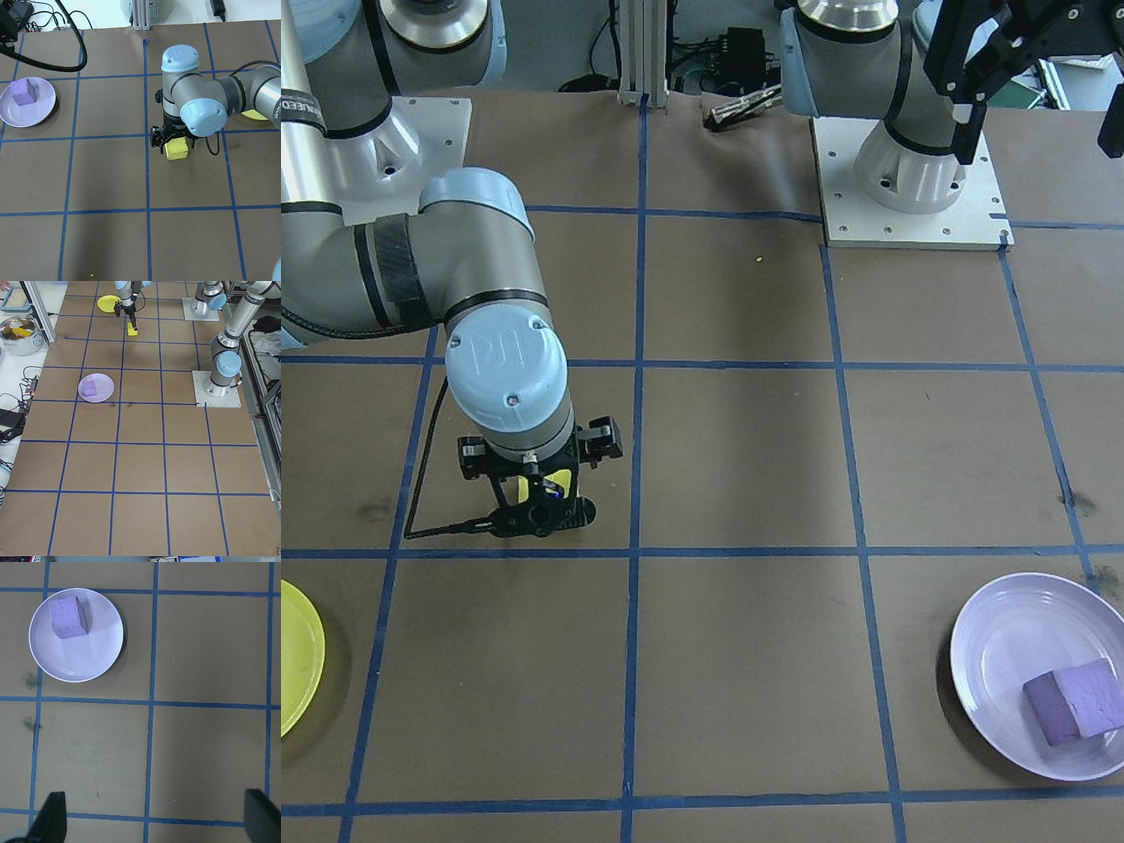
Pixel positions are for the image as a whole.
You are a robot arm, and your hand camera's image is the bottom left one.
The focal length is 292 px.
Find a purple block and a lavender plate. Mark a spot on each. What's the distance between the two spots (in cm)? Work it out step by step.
Purple block: pixel (66, 617), depth: about 57.0 cm
Lavender plate: pixel (97, 663), depth: about 61.6 cm
Offset in the image plane: about 10.3 cm
Depth offset = 61.6 - 57.0 = 4.6 cm
Straight-line distance = sqrt(offset in the image plane^2 + depth offset^2) = sqrt(10.3^2 + 4.6^2) = 11.3 cm
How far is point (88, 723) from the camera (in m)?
0.616
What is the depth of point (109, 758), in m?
0.609
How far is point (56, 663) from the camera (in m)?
0.622
